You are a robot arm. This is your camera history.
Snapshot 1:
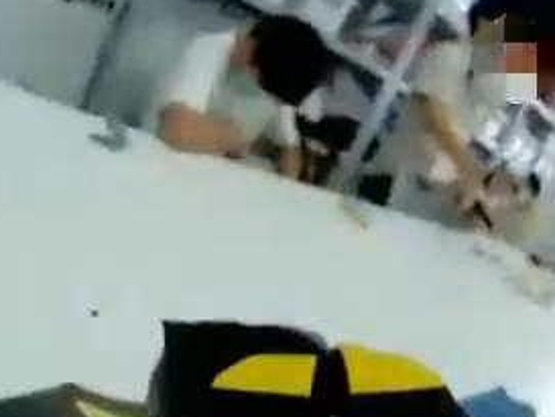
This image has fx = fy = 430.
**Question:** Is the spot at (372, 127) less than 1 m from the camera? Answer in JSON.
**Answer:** {"answer": false}

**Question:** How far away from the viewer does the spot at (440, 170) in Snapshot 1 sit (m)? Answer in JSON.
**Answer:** {"answer_m": 1.478}

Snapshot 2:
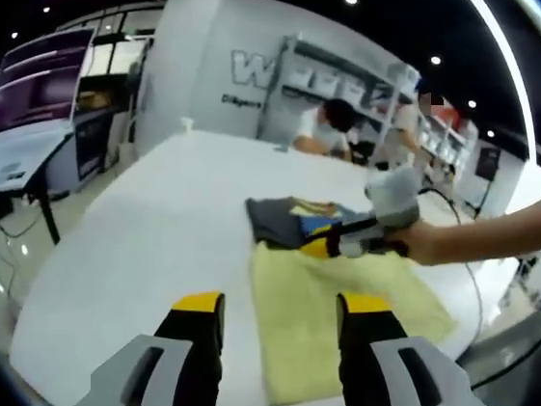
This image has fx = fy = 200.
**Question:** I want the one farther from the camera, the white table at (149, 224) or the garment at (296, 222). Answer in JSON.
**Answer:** {"answer": "garment"}

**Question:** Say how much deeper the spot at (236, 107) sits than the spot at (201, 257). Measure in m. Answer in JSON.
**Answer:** {"answer_m": 2.250}

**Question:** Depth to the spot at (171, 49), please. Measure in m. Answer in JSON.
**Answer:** {"answer_m": 1.717}

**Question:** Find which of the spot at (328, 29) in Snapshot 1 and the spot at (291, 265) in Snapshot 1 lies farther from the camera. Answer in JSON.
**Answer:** {"answer": "spot at (328, 29) in Snapshot 1"}

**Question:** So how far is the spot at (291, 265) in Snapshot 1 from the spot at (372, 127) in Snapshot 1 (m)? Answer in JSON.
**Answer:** {"answer_m": 2.109}

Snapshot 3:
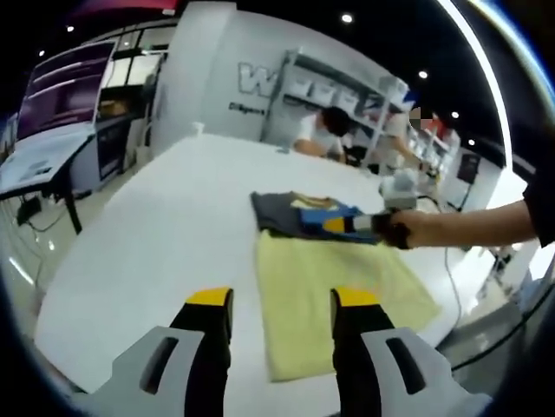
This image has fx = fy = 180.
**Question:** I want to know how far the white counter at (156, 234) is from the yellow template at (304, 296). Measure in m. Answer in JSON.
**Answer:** {"answer_m": 0.250}

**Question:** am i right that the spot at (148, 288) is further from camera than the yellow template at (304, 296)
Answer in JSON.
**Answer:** {"answer": false}

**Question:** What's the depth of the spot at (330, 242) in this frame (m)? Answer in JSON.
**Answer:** {"answer_m": 0.369}

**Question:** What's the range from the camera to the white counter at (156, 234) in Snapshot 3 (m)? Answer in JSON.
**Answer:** {"answer_m": 0.250}

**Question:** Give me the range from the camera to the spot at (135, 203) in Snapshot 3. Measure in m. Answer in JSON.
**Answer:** {"answer_m": 0.290}

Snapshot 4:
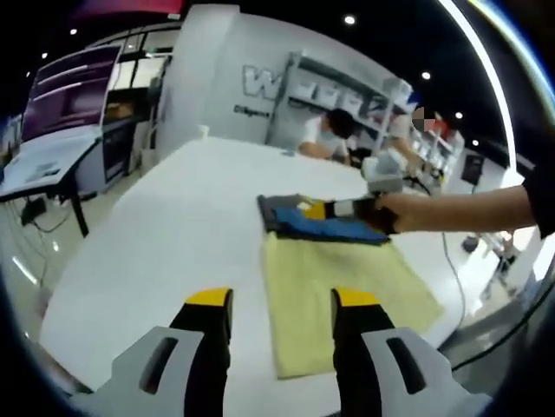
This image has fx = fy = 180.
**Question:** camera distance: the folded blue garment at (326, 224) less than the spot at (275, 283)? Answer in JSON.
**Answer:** {"answer": false}

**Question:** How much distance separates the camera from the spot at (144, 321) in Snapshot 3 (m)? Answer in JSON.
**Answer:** {"answer_m": 0.133}

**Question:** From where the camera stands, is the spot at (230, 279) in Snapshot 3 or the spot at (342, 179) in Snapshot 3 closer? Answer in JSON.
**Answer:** {"answer": "spot at (230, 279) in Snapshot 3"}

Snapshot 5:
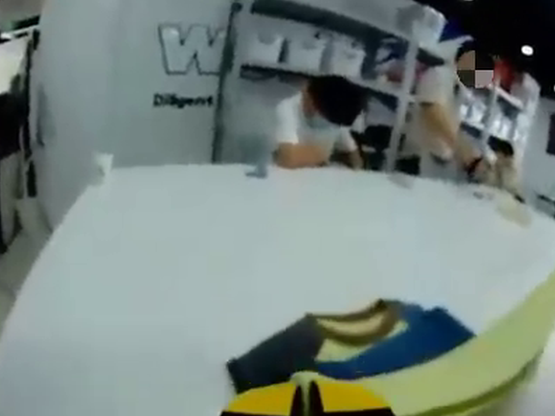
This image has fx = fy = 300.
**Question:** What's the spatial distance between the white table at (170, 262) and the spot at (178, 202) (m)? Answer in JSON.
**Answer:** {"answer_m": 0.274}

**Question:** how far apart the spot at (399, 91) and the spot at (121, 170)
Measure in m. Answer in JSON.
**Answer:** {"answer_m": 2.429}

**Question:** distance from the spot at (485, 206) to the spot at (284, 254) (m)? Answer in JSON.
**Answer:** {"answer_m": 1.143}

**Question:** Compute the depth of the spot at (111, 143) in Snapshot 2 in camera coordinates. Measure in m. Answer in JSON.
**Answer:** {"answer_m": 1.773}

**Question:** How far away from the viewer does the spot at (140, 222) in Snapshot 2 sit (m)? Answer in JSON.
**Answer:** {"answer_m": 0.306}

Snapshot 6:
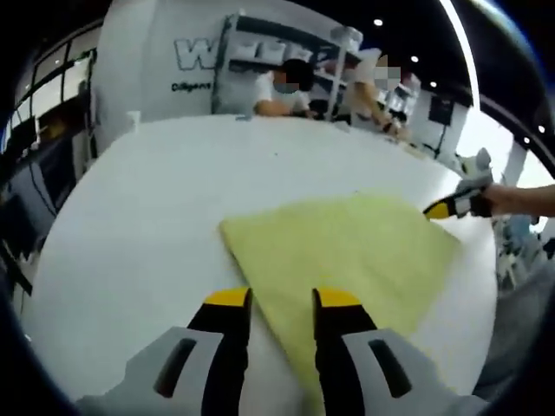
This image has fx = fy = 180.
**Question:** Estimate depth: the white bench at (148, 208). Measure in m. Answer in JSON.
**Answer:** {"answer_m": 0.210}

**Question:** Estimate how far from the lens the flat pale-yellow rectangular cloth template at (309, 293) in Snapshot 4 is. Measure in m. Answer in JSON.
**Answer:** {"answer_m": 0.246}

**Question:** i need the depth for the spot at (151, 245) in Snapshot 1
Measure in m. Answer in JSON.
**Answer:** {"answer_m": 0.512}

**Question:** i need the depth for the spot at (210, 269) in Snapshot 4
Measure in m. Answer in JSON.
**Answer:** {"answer_m": 0.240}

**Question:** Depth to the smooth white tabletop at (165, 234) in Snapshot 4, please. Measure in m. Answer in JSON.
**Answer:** {"answer_m": 0.265}

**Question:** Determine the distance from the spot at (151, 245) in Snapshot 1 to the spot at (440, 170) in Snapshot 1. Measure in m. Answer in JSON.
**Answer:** {"answer_m": 1.228}

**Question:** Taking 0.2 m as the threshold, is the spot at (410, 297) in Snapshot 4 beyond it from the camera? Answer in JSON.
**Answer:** {"answer": true}

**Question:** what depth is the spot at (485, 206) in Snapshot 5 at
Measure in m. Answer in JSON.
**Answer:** {"answer_m": 1.152}

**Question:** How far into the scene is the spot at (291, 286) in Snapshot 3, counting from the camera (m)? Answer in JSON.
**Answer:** {"answer_m": 0.248}

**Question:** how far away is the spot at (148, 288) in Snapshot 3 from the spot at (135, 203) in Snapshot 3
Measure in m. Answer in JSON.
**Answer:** {"answer_m": 0.211}

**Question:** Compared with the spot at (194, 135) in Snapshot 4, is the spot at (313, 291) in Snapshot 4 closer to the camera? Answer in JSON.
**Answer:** {"answer": true}

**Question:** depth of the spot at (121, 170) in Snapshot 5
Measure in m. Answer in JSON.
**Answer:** {"answer_m": 0.934}

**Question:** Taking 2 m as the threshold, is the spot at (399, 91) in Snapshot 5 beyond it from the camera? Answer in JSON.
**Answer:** {"answer": true}

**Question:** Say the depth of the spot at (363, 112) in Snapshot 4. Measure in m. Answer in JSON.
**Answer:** {"answer_m": 2.768}

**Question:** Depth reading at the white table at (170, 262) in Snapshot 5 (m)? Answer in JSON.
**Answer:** {"answer_m": 0.466}

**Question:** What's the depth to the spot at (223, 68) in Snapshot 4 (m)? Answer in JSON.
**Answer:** {"answer_m": 1.989}

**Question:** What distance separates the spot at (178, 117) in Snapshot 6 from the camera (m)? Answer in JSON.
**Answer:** {"answer_m": 1.974}

